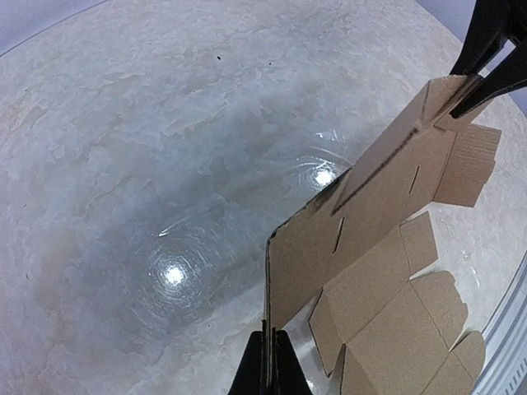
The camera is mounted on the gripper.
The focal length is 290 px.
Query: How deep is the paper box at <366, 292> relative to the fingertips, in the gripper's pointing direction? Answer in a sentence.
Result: The fingertips would come level with the paper box at <366, 292> after a forward move of 11.9 centimetres.
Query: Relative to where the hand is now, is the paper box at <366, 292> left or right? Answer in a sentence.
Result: To reach the paper box at <366, 292>, the hand has to go right.
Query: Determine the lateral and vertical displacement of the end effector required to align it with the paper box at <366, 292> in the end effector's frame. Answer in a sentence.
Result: The in-plane displacement from the gripper axis to the paper box at <366, 292> amounts to 9.2 centimetres to the right and 9.8 centimetres down.
